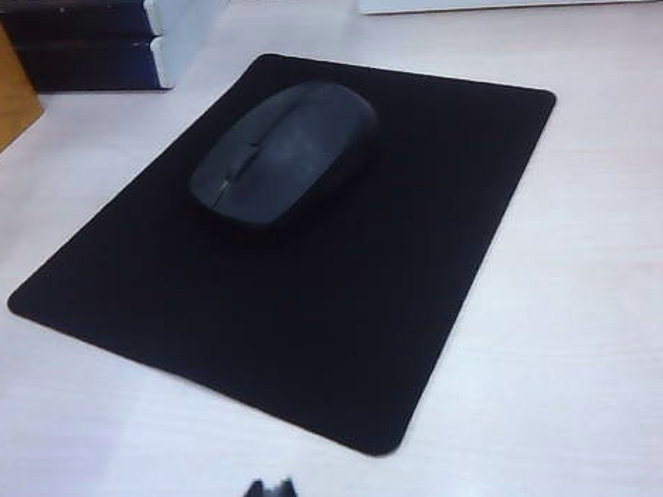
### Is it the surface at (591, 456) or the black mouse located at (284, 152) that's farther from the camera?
The black mouse located at (284, 152)

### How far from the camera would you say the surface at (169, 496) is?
Roughly 8.2 inches

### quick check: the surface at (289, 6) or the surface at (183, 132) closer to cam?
The surface at (183, 132)

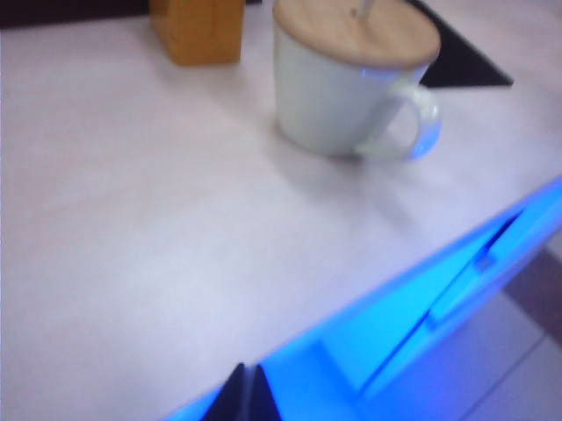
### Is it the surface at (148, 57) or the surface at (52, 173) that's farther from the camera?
The surface at (148, 57)

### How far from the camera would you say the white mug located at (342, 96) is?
Roughly 9.0 inches

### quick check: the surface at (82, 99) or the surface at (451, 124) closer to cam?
The surface at (82, 99)

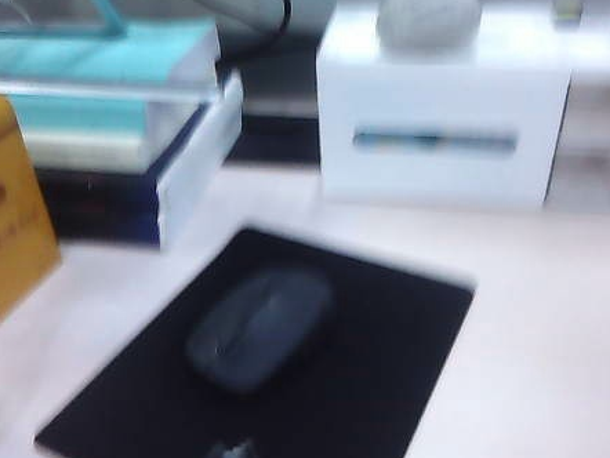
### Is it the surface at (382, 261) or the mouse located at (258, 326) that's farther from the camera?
The surface at (382, 261)

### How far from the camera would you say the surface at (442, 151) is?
Roughly 18.6 inches

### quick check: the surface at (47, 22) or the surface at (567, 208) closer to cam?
The surface at (567, 208)

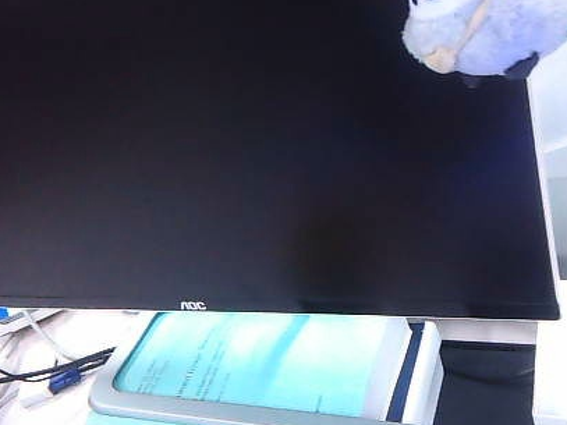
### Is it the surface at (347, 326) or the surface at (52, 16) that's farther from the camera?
The surface at (347, 326)

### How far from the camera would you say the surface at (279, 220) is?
Roughly 15.7 inches

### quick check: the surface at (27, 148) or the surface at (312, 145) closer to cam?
The surface at (312, 145)

